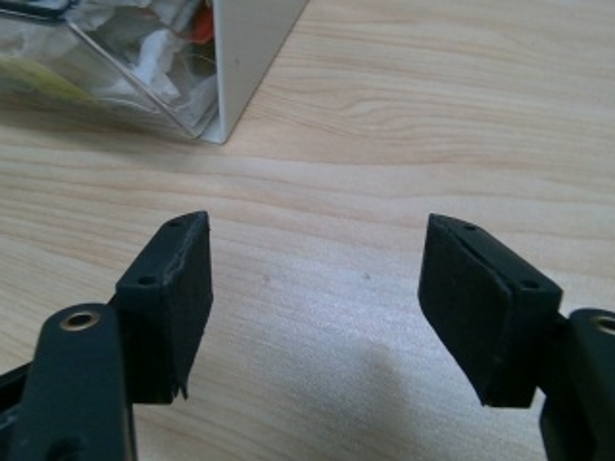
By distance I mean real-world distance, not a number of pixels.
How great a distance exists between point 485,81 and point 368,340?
0.138 m

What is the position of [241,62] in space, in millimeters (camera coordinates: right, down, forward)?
(-27, -67, 165)

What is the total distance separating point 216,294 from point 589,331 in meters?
0.101

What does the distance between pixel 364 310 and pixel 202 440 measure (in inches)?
2.39

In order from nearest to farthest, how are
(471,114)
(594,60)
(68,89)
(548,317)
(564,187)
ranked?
1. (548,317)
2. (68,89)
3. (564,187)
4. (471,114)
5. (594,60)

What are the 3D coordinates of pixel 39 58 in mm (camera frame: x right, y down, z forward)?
(-85, -55, 126)

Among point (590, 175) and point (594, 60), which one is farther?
point (594, 60)

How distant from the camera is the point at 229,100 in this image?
16.3cm

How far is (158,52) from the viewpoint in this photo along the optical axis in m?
0.138

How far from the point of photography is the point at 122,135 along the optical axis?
174 mm

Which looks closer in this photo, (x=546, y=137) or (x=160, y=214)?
(x=160, y=214)

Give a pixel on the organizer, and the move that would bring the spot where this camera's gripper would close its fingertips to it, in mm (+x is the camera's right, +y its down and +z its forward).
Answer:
(250, 58), offset (-26, -78, 60)

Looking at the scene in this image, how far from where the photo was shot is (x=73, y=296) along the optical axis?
13.3 centimetres

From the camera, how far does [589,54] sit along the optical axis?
209 millimetres

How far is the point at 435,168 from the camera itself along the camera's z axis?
0.547 feet

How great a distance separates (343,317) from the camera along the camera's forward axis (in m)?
0.132

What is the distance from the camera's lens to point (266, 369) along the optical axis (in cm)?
12.3

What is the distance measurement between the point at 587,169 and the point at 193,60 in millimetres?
156
